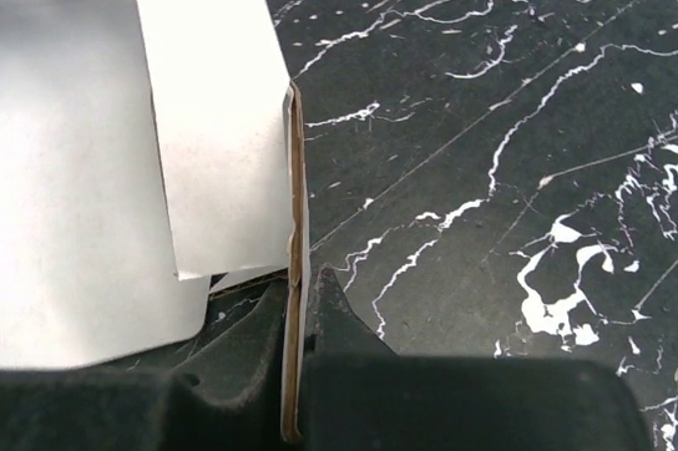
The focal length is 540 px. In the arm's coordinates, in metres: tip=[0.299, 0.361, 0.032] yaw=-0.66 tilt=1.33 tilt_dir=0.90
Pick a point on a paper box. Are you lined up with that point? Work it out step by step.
Paper box: at (77, 172)
Going straight down, the gripper lands at: (305, 280)
Gap right in the picture ~ -0.072 m
Gap up in the picture ~ 0.038 m
Picture right, in the arm's axes = (cos(yaw), sin(yaw)) = (cos(-0.66), sin(-0.66)) = (0.790, -0.613)
Picture up, in the arm's axes = (-sin(yaw), cos(yaw)) = (0.613, 0.790)
Move = gap right * picture right + gap up * picture up = -0.072 * (0.790, -0.613) + 0.038 * (0.613, 0.790) = (-0.034, 0.074) m
Target = tip + move = (0.299, 0.361) + (-0.034, 0.074) = (0.265, 0.435) m
Distance to move = sqrt((-0.034)**2 + 0.074**2) = 0.081 m
Lined up (within 0.02 m)? 0.081 >= 0.02, so no
